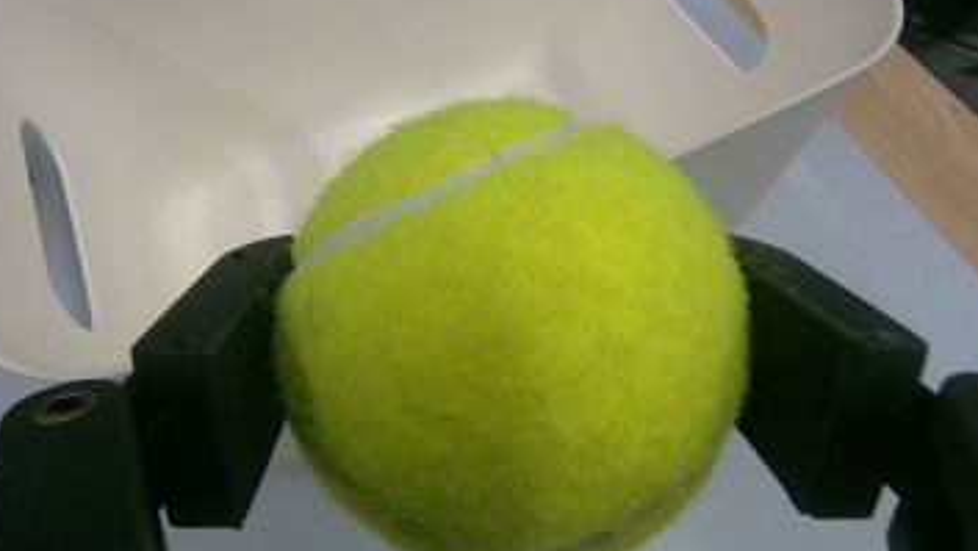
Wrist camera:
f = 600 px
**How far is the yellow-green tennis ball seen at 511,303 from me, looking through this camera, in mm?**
70mm

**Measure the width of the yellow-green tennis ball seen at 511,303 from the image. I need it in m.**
0.064m

